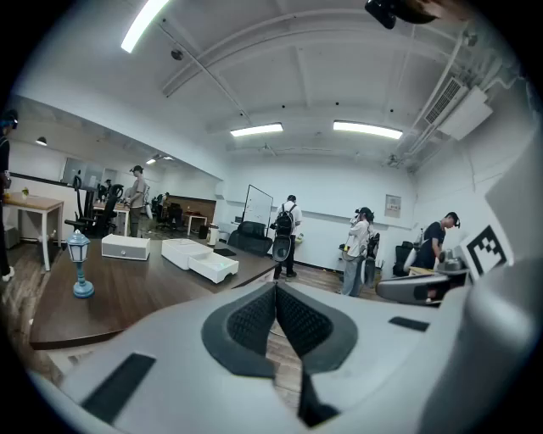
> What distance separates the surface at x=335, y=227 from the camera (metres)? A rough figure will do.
3.01 metres.
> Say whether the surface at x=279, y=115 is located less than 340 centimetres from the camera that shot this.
Yes.
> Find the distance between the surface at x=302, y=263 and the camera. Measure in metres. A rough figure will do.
3.21 metres.
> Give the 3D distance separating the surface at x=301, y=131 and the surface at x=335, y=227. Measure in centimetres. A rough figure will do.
251 centimetres.
